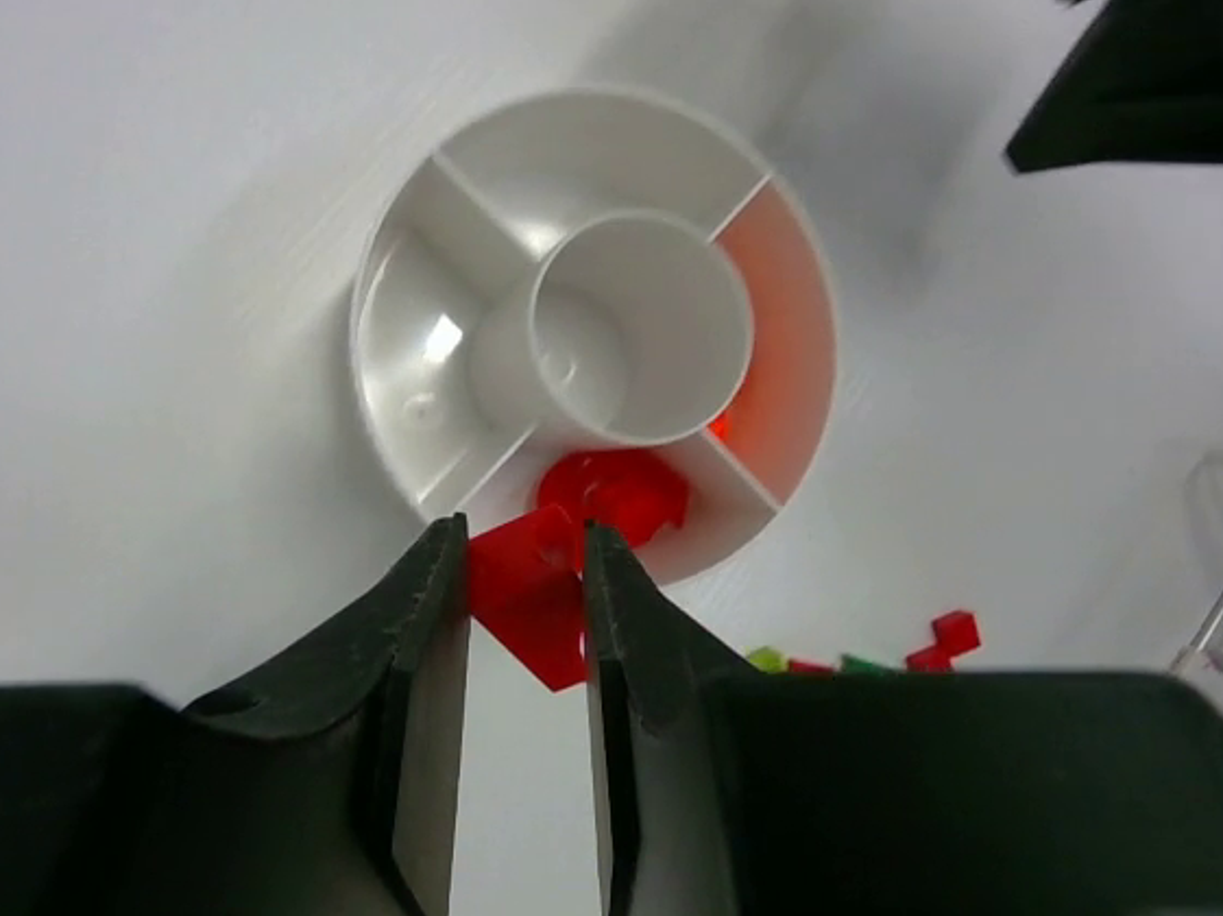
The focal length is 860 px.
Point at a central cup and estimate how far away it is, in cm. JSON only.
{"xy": [618, 347], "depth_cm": 32.2}
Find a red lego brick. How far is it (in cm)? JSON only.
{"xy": [958, 631], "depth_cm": 37.5}
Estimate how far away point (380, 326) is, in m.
0.298
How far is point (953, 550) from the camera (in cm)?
38.5
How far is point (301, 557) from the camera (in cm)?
30.9
